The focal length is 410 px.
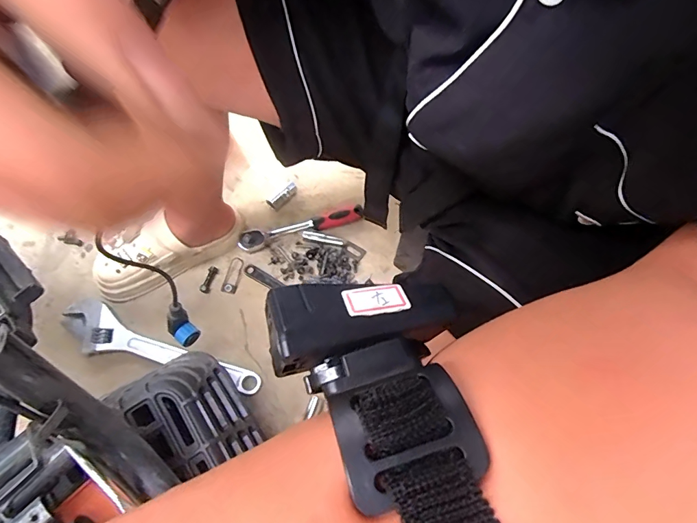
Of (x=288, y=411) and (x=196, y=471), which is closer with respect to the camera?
(x=196, y=471)

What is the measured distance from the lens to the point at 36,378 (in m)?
0.309

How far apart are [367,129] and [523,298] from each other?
24.1cm

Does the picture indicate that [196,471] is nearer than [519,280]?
No

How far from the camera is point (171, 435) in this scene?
448 mm

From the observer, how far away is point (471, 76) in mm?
227

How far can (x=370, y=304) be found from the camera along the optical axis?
15.2 cm

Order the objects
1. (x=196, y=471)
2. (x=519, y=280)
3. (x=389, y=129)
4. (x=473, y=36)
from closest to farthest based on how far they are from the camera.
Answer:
(x=473, y=36)
(x=519, y=280)
(x=389, y=129)
(x=196, y=471)

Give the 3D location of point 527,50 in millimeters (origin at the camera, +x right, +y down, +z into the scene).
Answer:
(89, -105, 204)

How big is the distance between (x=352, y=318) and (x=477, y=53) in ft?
0.552

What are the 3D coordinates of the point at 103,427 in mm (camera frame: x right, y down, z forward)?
(-214, 146, 359)

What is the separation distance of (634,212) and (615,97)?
0.151ft

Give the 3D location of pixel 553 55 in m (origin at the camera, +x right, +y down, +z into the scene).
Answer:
(0.095, -0.095, 0.190)

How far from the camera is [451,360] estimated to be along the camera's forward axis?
0.448ft

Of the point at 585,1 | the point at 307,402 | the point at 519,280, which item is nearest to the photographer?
the point at 585,1

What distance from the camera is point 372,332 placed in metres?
0.144

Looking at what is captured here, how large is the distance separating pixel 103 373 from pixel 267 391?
27.5 cm

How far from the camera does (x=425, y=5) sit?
0.730 ft

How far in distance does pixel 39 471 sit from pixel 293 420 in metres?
0.380

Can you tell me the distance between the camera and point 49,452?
0.345 m

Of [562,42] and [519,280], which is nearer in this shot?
[562,42]

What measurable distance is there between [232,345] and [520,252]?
1.854 ft

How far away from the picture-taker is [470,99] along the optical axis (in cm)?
22.8
